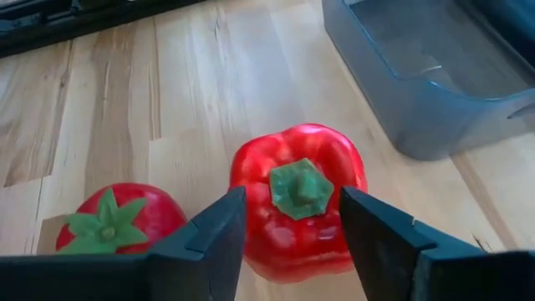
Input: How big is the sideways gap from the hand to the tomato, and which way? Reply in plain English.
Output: My estimate is 9.2 cm left.
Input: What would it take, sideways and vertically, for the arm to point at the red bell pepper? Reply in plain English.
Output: Translate 0.0 cm right and 0.3 cm down.
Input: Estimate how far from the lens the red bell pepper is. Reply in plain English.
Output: It's roughly 11.2 cm from the lens.
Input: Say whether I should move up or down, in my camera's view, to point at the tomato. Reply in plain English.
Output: Go down.
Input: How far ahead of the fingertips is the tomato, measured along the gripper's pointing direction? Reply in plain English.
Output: Something like 2.1 cm.
